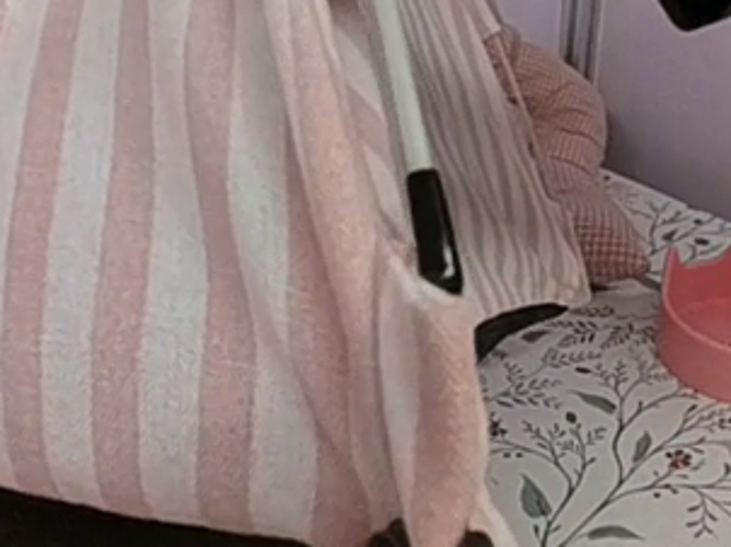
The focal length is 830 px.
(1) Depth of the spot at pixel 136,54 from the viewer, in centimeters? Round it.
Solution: 12 cm.
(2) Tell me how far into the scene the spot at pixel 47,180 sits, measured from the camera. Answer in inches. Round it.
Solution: 5 in.
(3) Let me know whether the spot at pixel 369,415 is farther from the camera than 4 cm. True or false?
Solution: True.
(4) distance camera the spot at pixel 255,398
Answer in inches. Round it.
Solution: 4 in.
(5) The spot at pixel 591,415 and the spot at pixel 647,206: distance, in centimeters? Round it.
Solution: 32 cm.
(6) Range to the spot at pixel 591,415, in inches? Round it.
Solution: 18 in.
